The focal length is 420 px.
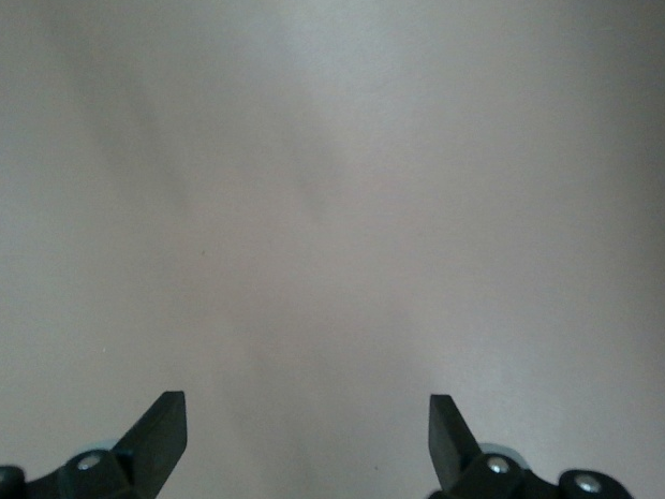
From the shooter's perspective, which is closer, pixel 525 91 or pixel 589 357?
pixel 525 91

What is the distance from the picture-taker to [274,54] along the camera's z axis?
0.289m

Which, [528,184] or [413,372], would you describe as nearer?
[528,184]

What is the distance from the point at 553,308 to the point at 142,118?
32.9 cm

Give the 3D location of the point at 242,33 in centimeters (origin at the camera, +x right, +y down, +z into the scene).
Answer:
(-6.2, -15.0, 28.9)

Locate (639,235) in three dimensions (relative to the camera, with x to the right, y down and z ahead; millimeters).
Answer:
(215, -10, 285)

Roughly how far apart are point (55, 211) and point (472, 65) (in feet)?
1.057

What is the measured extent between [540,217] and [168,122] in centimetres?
27.3

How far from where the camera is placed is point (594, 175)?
282mm

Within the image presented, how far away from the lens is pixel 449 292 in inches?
11.84

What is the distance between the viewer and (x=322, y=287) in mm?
308

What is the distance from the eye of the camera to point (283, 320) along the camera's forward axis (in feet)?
1.027

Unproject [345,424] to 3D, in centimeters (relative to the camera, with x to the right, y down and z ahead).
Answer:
(1.0, 13.5, 31.9)

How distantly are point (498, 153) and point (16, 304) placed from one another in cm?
38.2

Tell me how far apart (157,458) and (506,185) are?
0.262 m

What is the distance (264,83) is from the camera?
29.2cm

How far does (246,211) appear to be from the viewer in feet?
1.001

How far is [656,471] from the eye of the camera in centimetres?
30.6

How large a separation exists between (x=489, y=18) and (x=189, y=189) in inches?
9.42

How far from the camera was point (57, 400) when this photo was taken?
0.334m

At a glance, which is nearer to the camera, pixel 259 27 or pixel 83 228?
pixel 259 27
